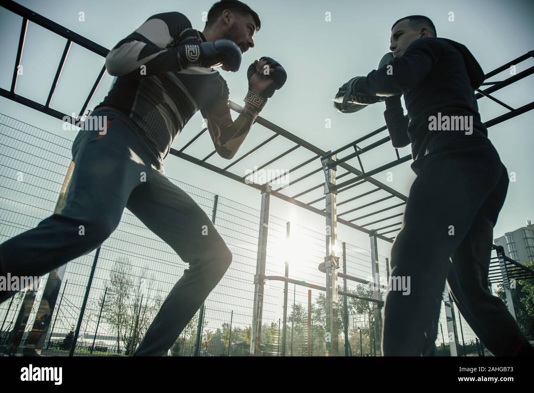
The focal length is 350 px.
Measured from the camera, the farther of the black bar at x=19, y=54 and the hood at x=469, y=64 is the black bar.
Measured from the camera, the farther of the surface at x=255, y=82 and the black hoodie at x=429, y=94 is the surface at x=255, y=82.
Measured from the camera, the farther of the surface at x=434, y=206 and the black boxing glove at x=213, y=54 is the black boxing glove at x=213, y=54.
